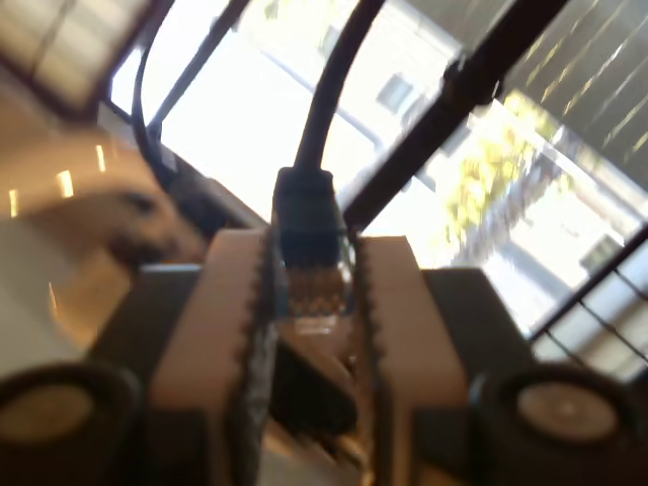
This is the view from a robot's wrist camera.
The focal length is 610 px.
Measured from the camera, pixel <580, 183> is 211.5 cm away.
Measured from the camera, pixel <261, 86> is 233.5 cm away.
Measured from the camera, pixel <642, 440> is 6.6 cm away.
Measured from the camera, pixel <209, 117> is 233.1 cm away.
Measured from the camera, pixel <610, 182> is 211.6 cm away.
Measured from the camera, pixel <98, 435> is 6.9 cm away.
